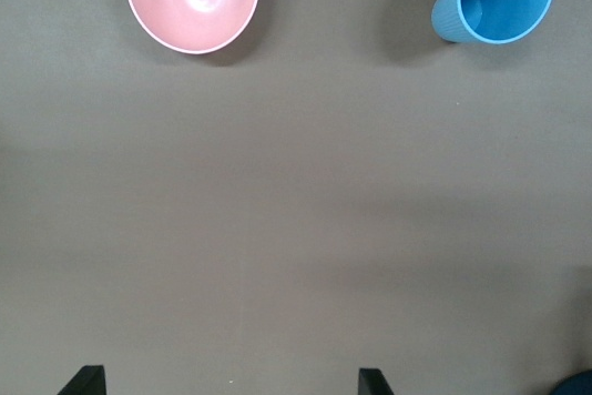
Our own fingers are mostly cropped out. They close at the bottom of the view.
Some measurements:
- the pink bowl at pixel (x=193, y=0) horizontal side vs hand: left
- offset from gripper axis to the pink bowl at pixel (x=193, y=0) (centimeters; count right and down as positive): -6, -26
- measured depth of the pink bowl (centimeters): 47
